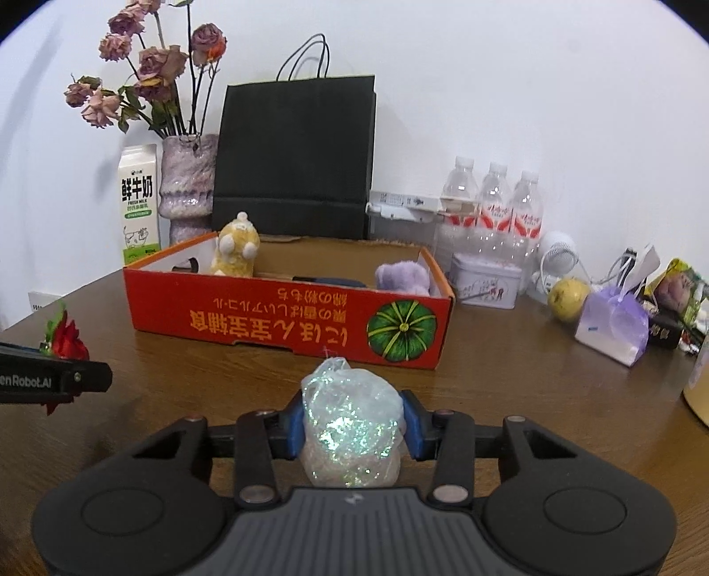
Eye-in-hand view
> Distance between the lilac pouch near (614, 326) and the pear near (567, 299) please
About 0.091 metres.
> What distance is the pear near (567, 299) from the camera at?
About 0.409 metres.
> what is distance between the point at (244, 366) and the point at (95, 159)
About 0.790 metres.
